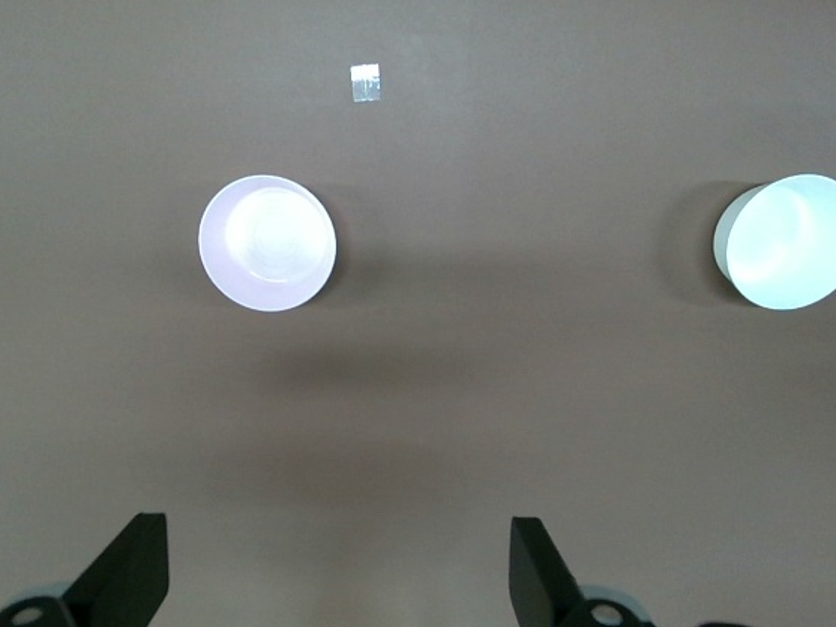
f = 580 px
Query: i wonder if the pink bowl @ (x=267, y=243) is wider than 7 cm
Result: yes
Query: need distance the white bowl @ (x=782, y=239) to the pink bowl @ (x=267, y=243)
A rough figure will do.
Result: about 48 cm
